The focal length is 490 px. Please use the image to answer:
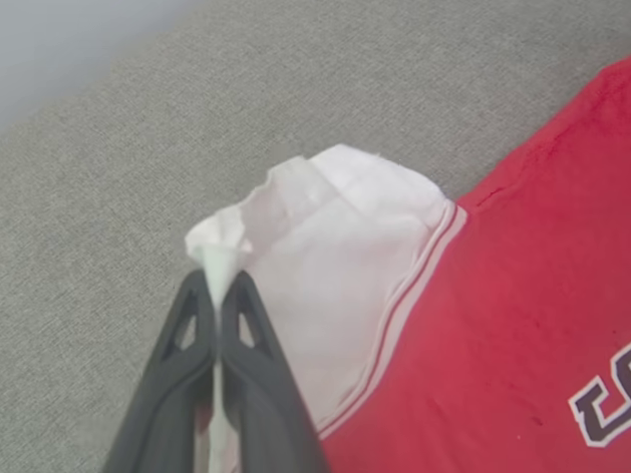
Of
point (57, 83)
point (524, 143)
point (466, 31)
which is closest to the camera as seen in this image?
point (524, 143)

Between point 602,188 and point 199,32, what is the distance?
0.889 feet

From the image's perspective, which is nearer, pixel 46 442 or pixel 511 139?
pixel 46 442

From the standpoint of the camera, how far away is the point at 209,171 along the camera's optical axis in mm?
279

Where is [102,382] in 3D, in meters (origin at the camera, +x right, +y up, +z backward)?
(-0.101, -0.070, -0.221)

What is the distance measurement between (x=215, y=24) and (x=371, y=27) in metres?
0.111

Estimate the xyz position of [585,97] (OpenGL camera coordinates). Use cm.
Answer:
(14.6, 7.6, -29.3)

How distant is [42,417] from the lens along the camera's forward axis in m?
0.213

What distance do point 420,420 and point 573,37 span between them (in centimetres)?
25.4

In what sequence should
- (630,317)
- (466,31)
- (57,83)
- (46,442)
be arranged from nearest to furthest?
(46,442), (630,317), (466,31), (57,83)

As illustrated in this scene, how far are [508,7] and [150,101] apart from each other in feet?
0.787

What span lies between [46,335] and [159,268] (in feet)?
0.219

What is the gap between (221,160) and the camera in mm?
283

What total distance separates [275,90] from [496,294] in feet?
0.570

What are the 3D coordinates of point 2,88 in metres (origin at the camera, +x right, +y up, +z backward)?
(-0.309, 0.149, -0.449)

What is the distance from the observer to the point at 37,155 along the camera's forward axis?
29.9 centimetres

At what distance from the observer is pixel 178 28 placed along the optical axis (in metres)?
0.356

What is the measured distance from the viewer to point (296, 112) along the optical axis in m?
0.299

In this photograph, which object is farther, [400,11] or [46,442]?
[400,11]

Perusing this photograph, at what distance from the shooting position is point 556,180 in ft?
0.893

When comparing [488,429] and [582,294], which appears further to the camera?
[582,294]

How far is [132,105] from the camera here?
0.316 metres

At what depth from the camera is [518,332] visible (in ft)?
0.774
